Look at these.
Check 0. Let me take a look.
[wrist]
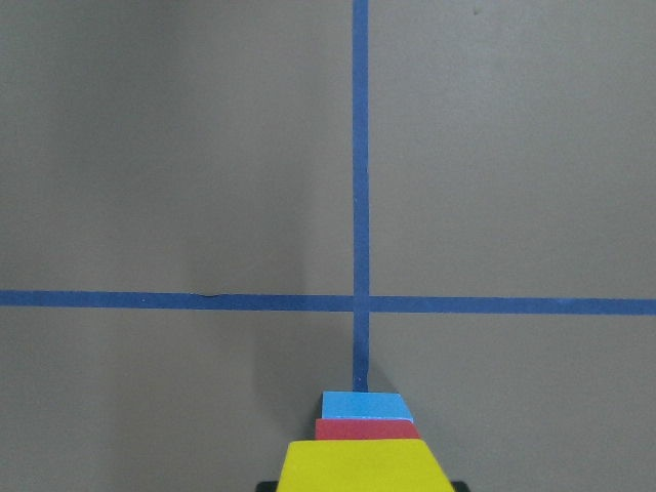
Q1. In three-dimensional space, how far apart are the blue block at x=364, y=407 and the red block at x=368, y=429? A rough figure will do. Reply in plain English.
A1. Going straight from the blue block at x=364, y=407 to the red block at x=368, y=429 covers 0.03m.

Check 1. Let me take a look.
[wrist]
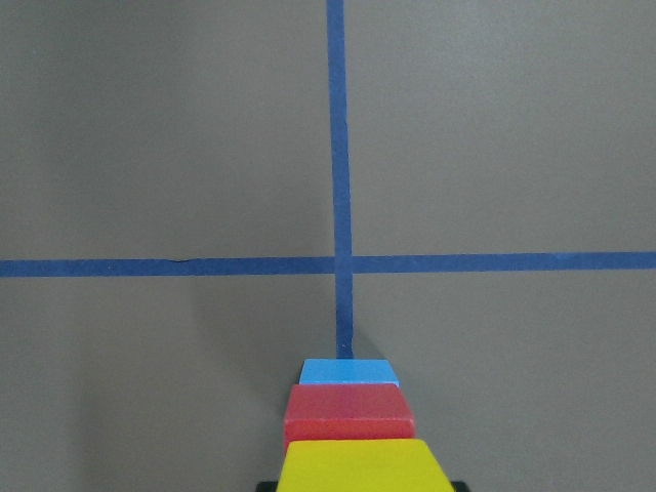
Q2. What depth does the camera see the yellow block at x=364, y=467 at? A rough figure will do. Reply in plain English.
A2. The distance between the camera and the yellow block at x=364, y=467 comes out to 0.16m.

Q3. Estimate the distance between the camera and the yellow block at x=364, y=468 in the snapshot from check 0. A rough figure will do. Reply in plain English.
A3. The distance between the lens and the yellow block at x=364, y=468 in the snapshot from check 0 is 0.16m.

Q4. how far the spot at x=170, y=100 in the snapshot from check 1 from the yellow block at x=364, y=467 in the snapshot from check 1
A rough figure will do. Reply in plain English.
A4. Going straight from the spot at x=170, y=100 in the snapshot from check 1 to the yellow block at x=364, y=467 in the snapshot from check 1 covers 0.23m.

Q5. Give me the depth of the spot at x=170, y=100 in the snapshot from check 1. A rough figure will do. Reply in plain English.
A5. The depth of the spot at x=170, y=100 in the snapshot from check 1 is 0.28m.

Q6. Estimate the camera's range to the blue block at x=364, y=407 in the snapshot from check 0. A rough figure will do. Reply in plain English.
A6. The photo places the blue block at x=364, y=407 in the snapshot from check 0 at a depth of 0.27m.

